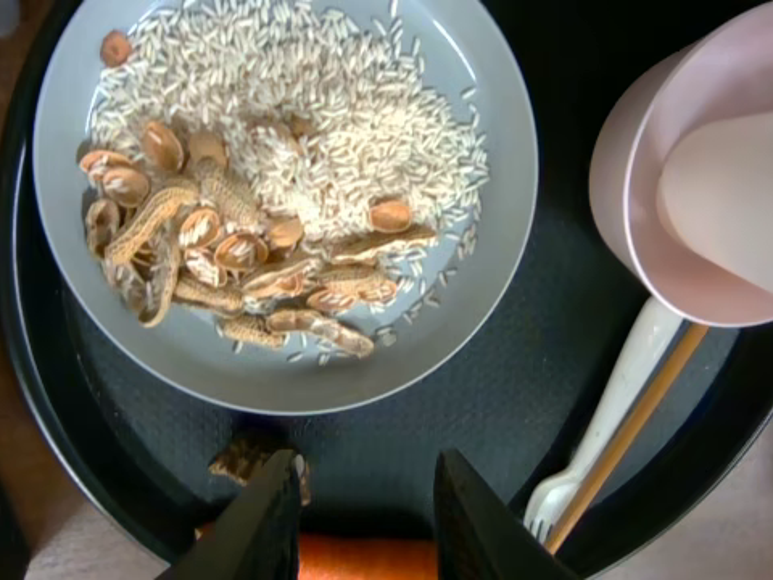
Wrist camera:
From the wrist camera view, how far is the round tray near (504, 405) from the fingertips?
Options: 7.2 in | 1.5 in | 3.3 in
7.2 in
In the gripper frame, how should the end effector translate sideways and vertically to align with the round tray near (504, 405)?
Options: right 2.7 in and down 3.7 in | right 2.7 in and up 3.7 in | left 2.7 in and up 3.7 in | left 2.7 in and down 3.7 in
right 2.7 in and down 3.7 in
